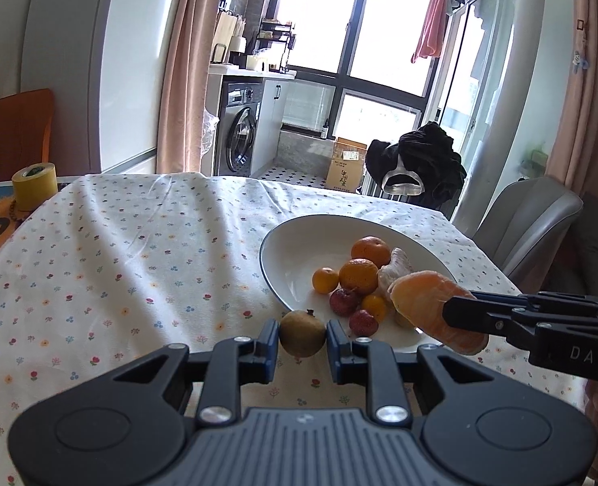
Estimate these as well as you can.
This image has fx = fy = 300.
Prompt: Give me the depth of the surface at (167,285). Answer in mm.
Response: Somewhere near 263 mm.

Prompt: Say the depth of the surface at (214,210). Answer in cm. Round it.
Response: Around 38 cm.

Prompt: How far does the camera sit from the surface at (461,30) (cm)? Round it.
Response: It's roughly 154 cm from the lens.

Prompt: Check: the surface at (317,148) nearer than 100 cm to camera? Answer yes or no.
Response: no

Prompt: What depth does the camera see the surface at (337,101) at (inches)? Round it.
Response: I'd say 103 in.

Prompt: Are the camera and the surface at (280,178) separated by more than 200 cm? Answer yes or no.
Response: yes

